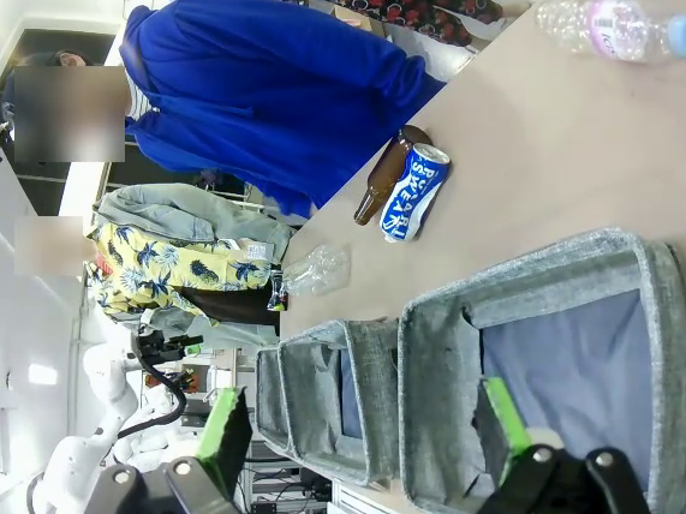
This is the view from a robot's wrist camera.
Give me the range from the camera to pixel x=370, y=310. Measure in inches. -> That's 28.1 in.
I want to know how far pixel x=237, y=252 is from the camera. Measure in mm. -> Its depth is about 1222 mm.
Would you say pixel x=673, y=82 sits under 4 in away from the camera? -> no
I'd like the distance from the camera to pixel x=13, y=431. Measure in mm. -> The depth is 2510 mm.
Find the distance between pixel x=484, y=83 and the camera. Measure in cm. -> About 49.2 cm from the camera.
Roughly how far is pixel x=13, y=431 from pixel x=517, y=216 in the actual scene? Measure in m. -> About 3.751 m, straight-line.
